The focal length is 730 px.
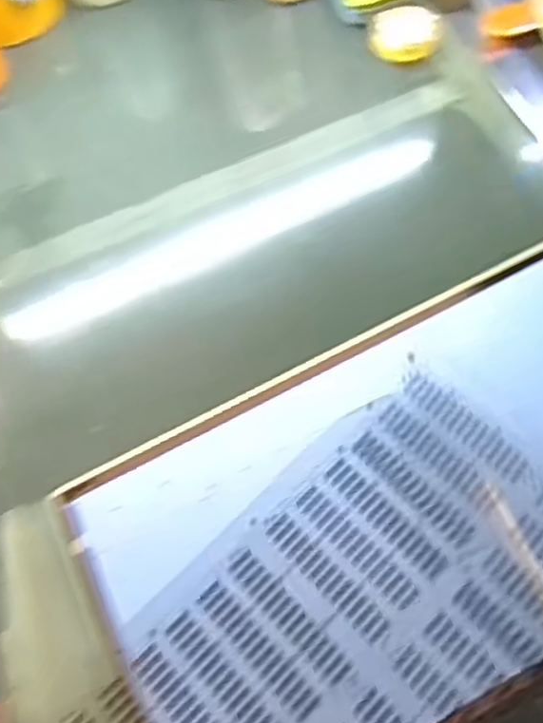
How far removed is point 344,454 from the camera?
453mm

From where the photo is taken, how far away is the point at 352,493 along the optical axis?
44.3 centimetres

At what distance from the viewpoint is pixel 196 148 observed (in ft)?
2.569

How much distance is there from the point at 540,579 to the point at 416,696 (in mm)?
91

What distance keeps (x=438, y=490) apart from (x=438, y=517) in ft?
0.050

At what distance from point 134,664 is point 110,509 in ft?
0.294

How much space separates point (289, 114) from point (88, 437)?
38.8 centimetres

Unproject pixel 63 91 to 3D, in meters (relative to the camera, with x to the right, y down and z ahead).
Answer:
(-0.203, -0.264, 0.714)

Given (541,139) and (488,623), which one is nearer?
(488,623)

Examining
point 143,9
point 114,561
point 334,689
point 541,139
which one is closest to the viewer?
point 334,689

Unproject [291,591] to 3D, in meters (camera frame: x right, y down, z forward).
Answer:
(0.012, 0.130, 0.422)

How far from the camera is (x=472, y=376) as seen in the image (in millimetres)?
497

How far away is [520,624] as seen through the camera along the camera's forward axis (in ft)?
1.307

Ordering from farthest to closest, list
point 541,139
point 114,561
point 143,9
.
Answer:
point 143,9 → point 541,139 → point 114,561

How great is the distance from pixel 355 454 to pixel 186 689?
160 millimetres

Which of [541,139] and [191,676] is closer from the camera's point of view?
[191,676]

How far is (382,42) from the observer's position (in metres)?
0.588

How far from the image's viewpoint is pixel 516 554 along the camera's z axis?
1.334 feet

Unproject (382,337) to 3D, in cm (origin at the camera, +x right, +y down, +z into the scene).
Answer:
(7.8, -1.7, 51.4)

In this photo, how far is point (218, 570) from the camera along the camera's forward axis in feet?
1.417

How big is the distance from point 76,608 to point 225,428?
140 mm

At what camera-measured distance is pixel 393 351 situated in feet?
1.671

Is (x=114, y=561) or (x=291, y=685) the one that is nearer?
(x=291, y=685)
